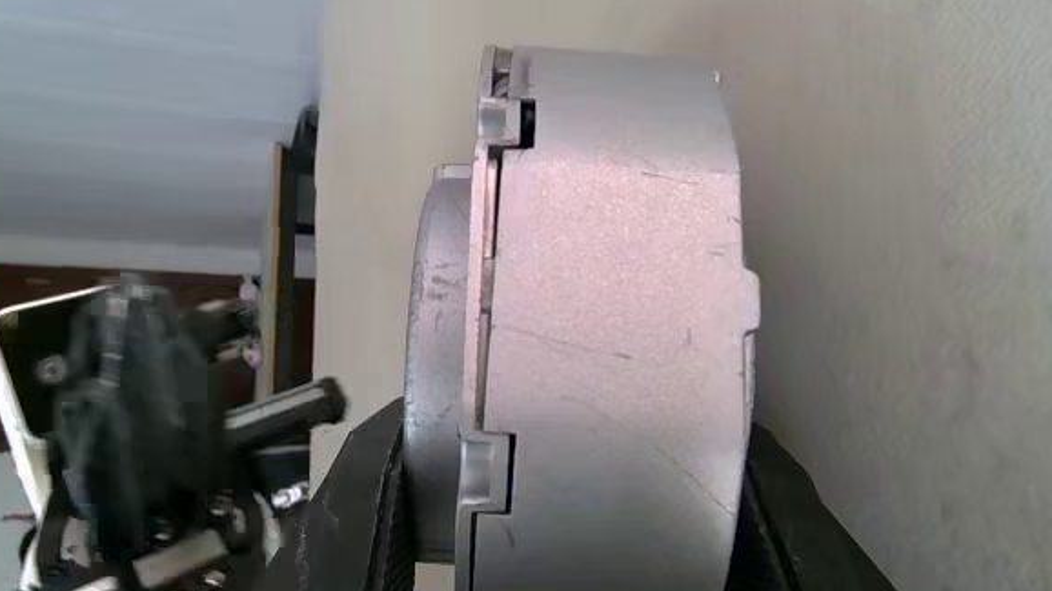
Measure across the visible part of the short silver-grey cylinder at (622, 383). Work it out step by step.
Real size ≈ 3.7 cm
Endpoints: (408, 369), (751, 393)
Apparent size = √((751 - 408)² + (393 - 369)²) = 344 px
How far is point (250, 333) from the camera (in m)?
0.17
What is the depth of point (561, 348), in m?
0.07
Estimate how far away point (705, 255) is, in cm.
6.9
